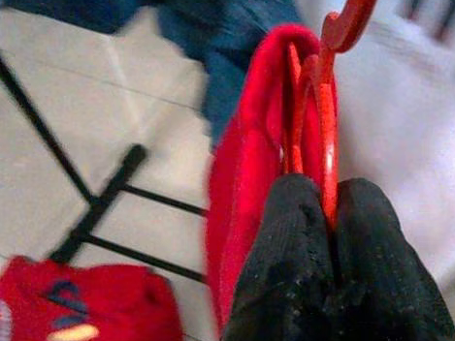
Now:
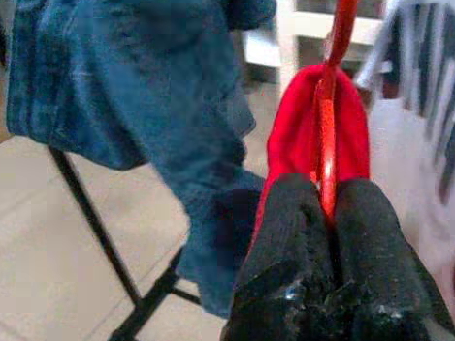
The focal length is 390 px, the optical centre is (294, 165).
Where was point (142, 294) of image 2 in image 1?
[96, 195]
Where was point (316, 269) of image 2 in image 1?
on the gripper
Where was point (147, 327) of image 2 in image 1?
[104, 223]
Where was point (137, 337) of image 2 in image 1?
[94, 232]
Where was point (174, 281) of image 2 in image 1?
[126, 177]
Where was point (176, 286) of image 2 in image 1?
[129, 182]
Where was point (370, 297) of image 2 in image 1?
on the gripper
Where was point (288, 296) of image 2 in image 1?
on the gripper
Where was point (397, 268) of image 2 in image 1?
on the gripper
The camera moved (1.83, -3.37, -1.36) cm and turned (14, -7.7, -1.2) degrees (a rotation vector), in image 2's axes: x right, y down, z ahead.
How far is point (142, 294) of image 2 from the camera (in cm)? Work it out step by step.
Match in image 1: (96, 195)
Lens distortion: small
Without the rotation = (96, 195) rotated by (-14, 7.7, 1.2) degrees = (149, 286)
Shift in y = 286 - 294 = -8 px, too small to triangulate
Depth ≈ 95.8 cm
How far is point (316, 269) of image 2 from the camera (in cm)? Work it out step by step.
Match in image 1: it moves with the camera, so can't triangulate
Depth ≈ 6.1 cm
